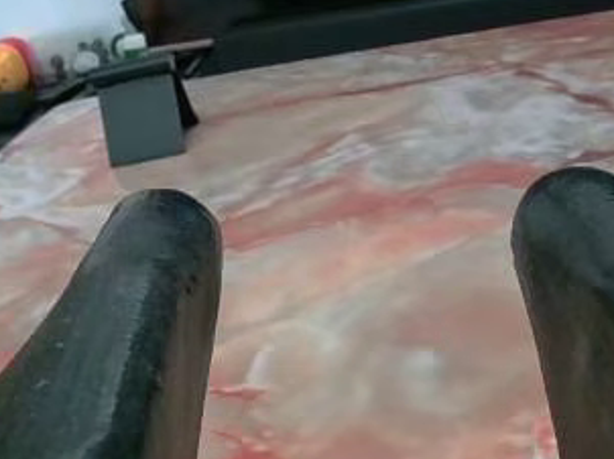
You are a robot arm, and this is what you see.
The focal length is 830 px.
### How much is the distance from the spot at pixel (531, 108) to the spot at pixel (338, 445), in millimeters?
Estimated: 362 millimeters.

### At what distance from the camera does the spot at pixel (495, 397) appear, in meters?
That's 0.328 meters.

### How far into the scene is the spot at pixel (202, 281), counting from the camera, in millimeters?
Depth: 95 millimeters.

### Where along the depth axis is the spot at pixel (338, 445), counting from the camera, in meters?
About 0.322 meters.

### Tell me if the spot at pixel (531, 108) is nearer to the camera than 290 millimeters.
no

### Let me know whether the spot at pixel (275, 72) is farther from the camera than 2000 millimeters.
no

